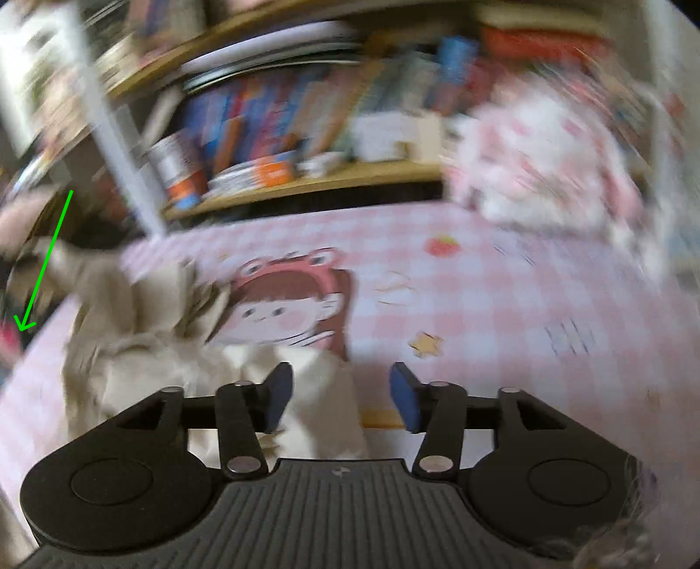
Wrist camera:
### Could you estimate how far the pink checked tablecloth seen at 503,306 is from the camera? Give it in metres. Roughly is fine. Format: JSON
{"estimate_m": 0.26}

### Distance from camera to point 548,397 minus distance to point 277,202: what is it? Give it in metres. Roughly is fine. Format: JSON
{"estimate_m": -0.35}

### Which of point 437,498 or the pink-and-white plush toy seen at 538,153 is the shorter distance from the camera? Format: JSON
{"estimate": "point 437,498"}

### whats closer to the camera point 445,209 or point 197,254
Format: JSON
{"estimate": "point 445,209"}

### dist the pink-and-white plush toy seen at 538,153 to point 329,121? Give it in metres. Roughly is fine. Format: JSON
{"estimate_m": 0.33}

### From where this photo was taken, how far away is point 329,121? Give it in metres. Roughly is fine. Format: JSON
{"estimate_m": 0.48}

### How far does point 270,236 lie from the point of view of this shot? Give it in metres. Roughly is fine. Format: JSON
{"estimate_m": 0.46}

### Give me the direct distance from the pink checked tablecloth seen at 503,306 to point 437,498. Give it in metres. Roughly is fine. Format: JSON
{"estimate_m": 0.25}

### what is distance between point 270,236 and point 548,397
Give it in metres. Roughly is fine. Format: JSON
{"estimate_m": 0.40}

